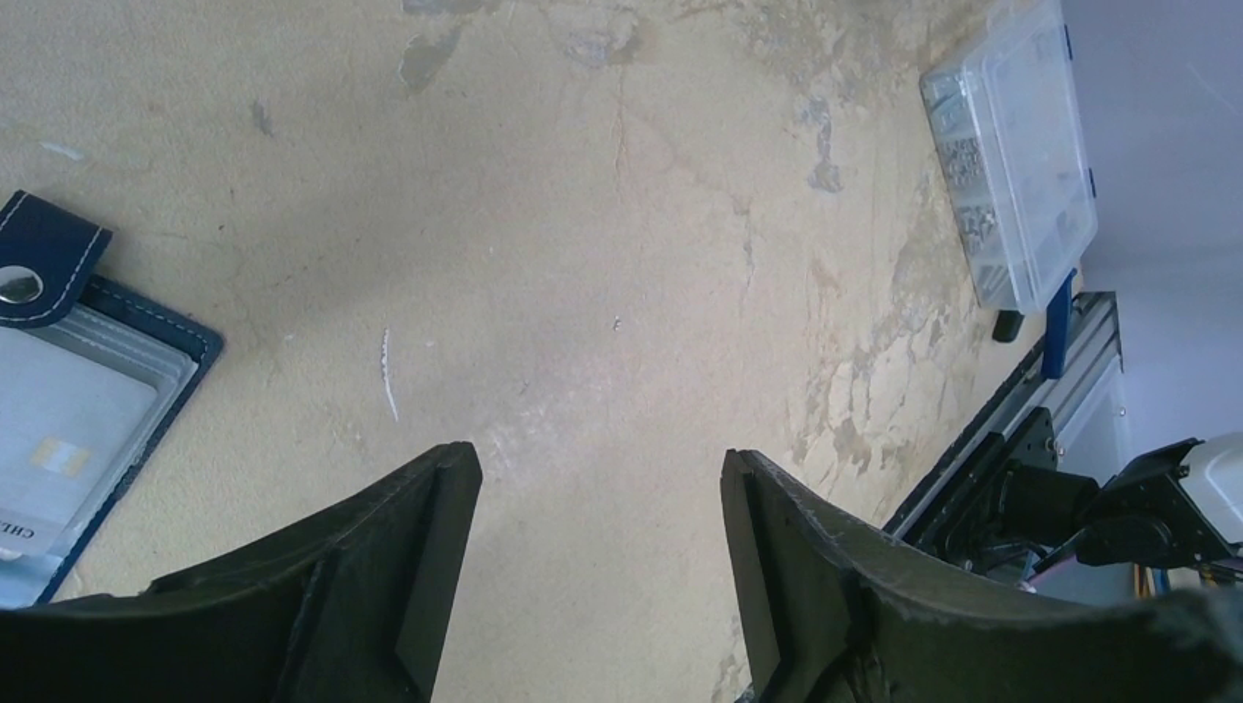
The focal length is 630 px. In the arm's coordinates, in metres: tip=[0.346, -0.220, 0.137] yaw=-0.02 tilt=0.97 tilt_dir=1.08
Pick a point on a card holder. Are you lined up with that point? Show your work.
Card holder: at (106, 358)
Spot straight below the gripper: (433, 412)
Offset right in the image ≈ -0.100 m
Offset up in the image ≈ 0.022 m
Image right, in the arm's axes = (cos(yaw), sin(yaw)) = (cos(-0.02), sin(-0.02)) = (1.000, -0.020)
Image up, in the arm's axes = (-sin(yaw), cos(yaw)) = (0.020, 1.000)
Move = offset right × image right + offset up × image up = -0.100 × (1.000, -0.020) + 0.022 × (0.020, 1.000) = (-0.100, 0.024) m
Target = tip + move = (0.346, -0.220) + (-0.100, 0.024) = (0.246, -0.196) m
Distance to move = √((-0.100)² + 0.024²) = 0.103 m
Lined up (within 0.02 m)? 0.103 ≥ 0.02, so no
